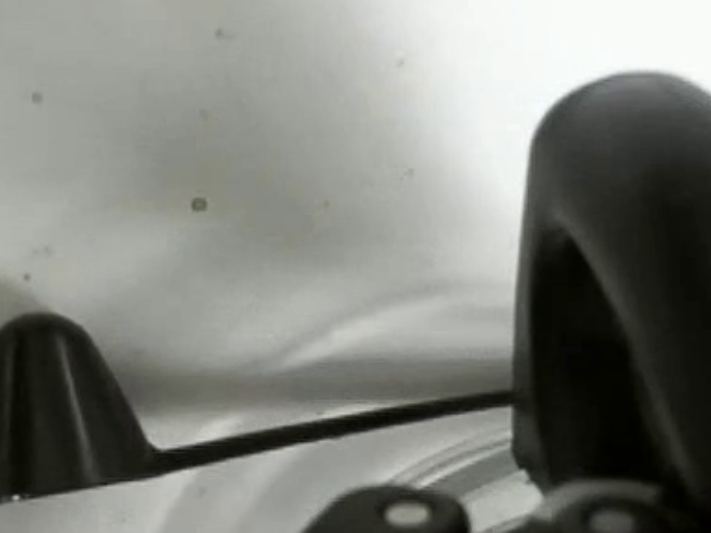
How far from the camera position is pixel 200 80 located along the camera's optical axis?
23.5 cm

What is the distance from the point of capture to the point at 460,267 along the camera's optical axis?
24.7 cm

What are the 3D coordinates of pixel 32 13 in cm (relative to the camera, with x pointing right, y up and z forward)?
(-5.2, 4.1, 23.0)

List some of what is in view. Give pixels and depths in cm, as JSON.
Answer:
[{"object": "black scoop", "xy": [49, 422], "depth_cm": 22.7}]

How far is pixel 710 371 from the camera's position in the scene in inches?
5.23

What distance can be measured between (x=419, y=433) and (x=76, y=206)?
74 mm

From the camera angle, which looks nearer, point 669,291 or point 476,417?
point 669,291

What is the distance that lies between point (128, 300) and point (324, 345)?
1.38 inches

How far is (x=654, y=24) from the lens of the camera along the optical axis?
0.240 m

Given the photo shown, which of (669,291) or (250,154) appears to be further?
(250,154)

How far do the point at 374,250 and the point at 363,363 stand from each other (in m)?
0.021

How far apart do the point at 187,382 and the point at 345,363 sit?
0.028 meters

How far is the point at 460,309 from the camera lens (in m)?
0.249

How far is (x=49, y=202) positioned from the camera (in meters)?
0.237

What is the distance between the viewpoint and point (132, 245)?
0.788ft

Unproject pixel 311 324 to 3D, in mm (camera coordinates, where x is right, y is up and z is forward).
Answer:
(-7, -11, 247)

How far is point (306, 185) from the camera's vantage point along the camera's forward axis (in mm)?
241
